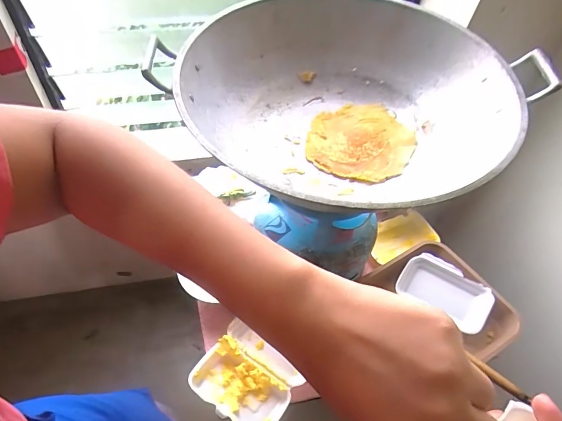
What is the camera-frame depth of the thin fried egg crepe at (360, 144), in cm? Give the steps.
Opposite edges: (305, 144), (416, 144)
Real span across the line of sight ≈ 17.9 cm
Span in pixels = 416 - 305 = 111 px
Focal length ≈ 380 px
Distance = focal length * real span / span in pixels = 380 * 17.9 / 111 = 61.3 cm
